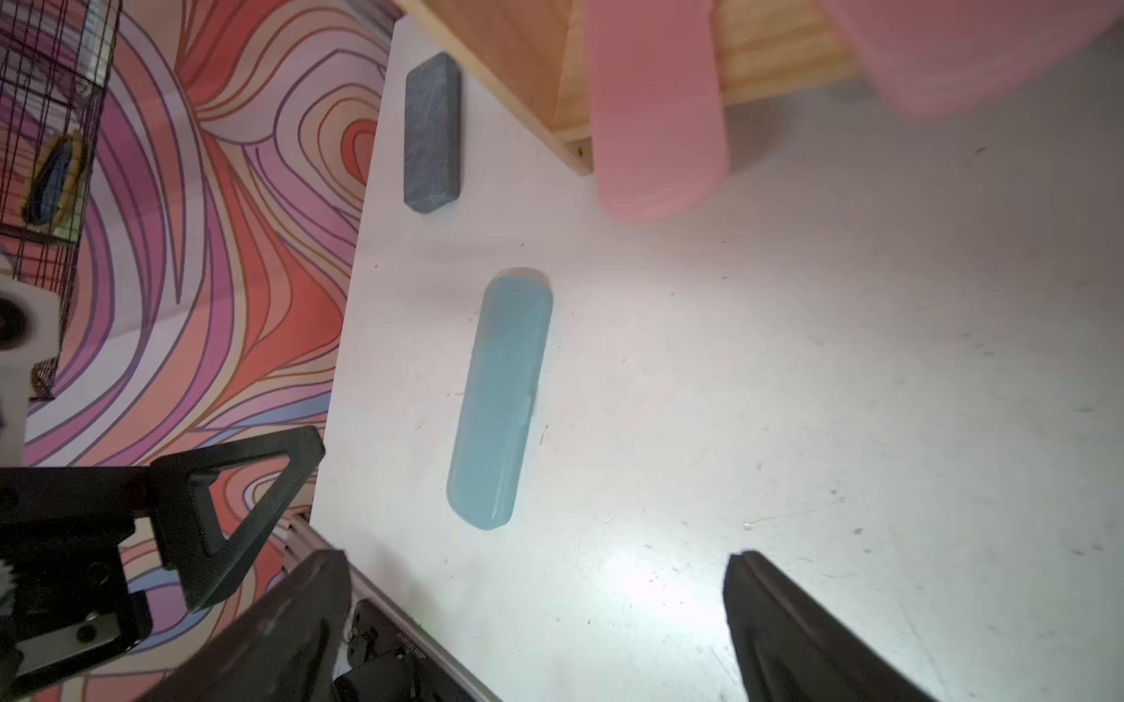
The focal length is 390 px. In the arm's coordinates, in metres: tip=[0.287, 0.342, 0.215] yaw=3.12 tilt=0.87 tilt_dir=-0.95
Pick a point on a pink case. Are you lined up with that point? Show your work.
Pink case: at (661, 152)
Spot straight below the gripper: (726, 487)
Gap right in the image ≈ -0.004 m
Gap up in the image ≈ 0.180 m
Image right, in the arm's axes = (cos(yaw), sin(yaw)) = (cos(3.12), sin(3.12)) = (-1.000, 0.022)
Image up, in the arm's axes = (-sin(yaw), cos(yaw)) = (-0.022, -1.000)
Move = gap right * image right + gap up * image up = -0.004 * (-1.000, 0.022) + 0.180 * (-0.022, -1.000) = (0.000, -0.180) m
Target = tip + move = (0.287, 0.342) + (0.000, -0.180) = (0.287, 0.162) m
Length of the move = sqrt(0.000^2 + (-0.180)^2) = 0.180 m
Lined up (within 0.02 m)? 0.180 >= 0.02, so no
